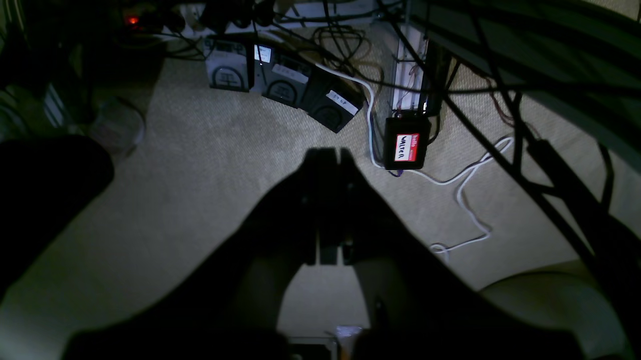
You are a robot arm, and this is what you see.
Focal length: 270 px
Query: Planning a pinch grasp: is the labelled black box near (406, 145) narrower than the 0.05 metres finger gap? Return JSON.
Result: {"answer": false}
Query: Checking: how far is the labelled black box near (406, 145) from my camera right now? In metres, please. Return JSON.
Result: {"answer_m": 0.560}
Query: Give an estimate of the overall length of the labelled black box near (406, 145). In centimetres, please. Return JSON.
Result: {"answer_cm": 12.3}
